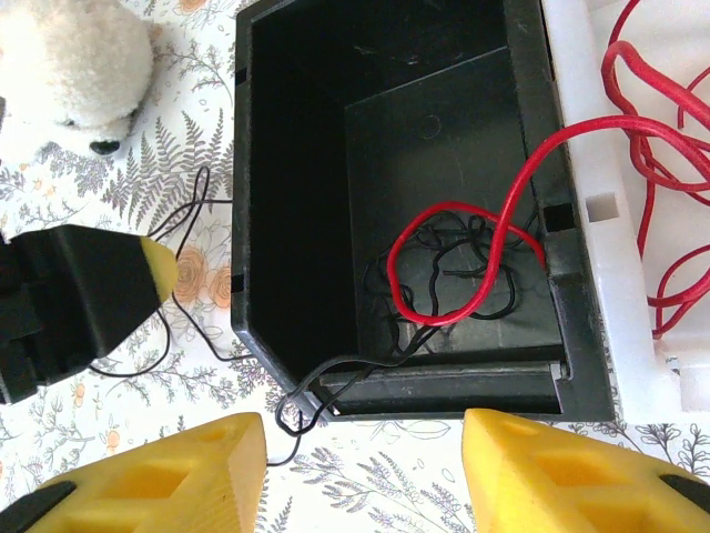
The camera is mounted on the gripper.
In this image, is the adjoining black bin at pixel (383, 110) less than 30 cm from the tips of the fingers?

Yes.

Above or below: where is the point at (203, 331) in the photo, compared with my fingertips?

Above.

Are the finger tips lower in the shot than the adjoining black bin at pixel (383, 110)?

Yes.

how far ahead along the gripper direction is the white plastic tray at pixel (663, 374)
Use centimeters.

2.4 cm.

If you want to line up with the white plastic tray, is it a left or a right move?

Right.

